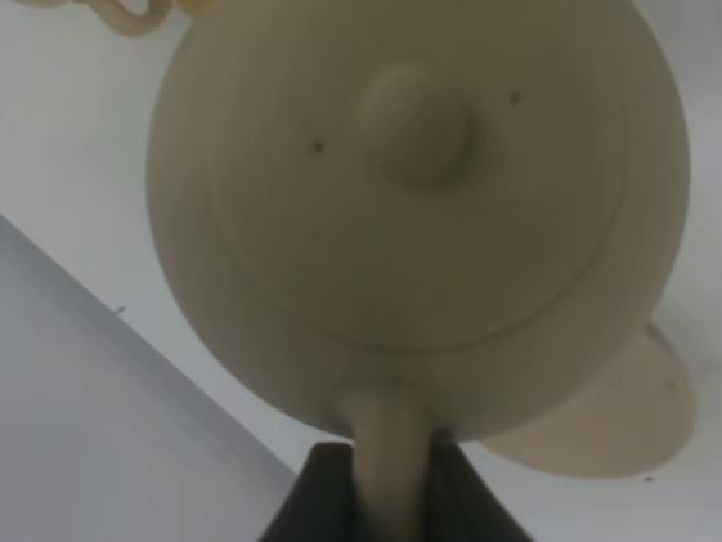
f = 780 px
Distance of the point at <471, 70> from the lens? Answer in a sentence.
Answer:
The point at <471, 70> sits about 10.9 cm away.
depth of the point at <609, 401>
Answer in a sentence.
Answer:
I'd say 28.6 cm.
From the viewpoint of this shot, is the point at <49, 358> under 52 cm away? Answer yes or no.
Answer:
yes
